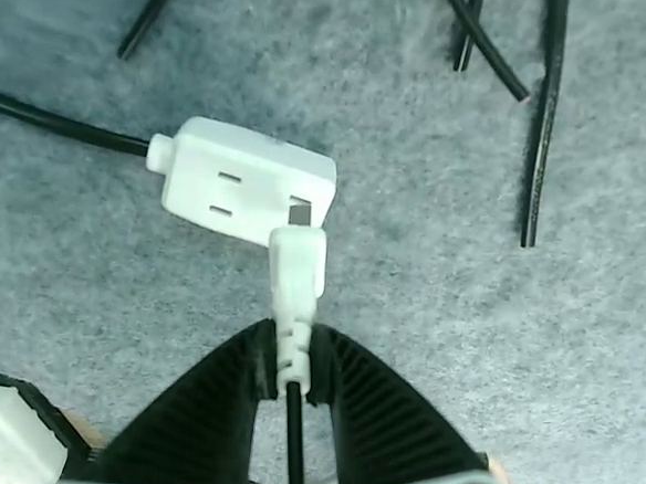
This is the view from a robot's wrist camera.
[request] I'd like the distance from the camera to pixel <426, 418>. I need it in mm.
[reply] 93 mm.
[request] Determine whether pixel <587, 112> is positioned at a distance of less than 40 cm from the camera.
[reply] Yes
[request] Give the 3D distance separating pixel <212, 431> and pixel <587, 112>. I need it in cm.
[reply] About 14.5 cm.
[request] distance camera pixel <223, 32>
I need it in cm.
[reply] Pixel <223, 32> sits about 14.1 cm away.
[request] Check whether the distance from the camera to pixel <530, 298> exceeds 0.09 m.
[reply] Yes
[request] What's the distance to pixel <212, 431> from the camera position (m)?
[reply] Estimated at 0.092 m.
